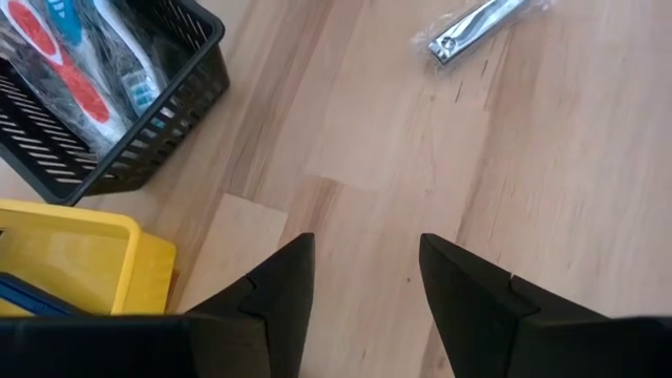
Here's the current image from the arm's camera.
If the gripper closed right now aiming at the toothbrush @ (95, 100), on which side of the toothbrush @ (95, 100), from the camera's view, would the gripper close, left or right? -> right
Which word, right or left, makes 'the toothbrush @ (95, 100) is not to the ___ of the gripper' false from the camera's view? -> left
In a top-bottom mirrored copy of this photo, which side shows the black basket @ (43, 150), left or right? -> left
